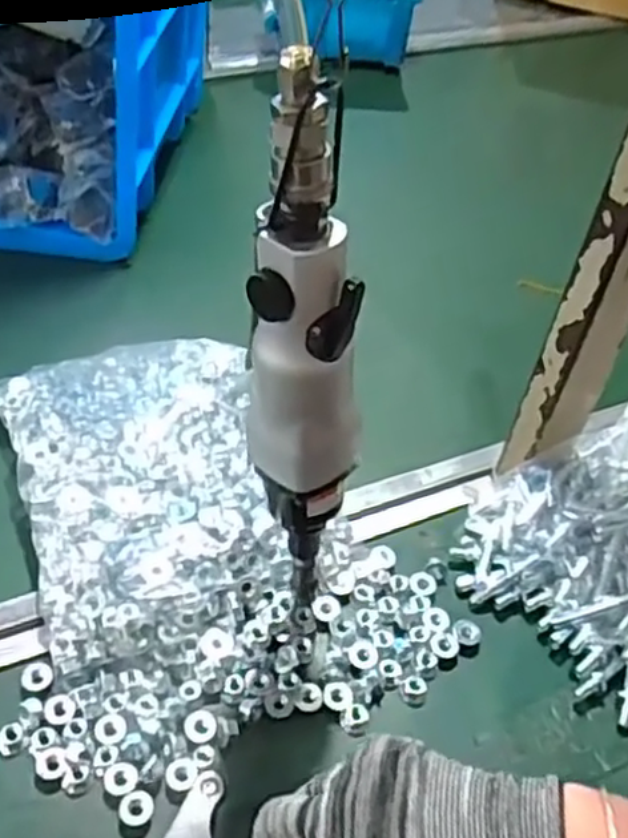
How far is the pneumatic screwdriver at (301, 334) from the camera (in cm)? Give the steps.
Edge pixels: (308, 44), (304, 623)
True span parallel to the image plane ≈ 25.6 cm
Span in the image = sqrt((308 - 304)^2 + (623 - 44)^2) = 579 px
Focal length ≈ 860 px
Distance from the camera = focal length * true span / span in the image = 860 * 25.6 / 579 = 38.0 cm
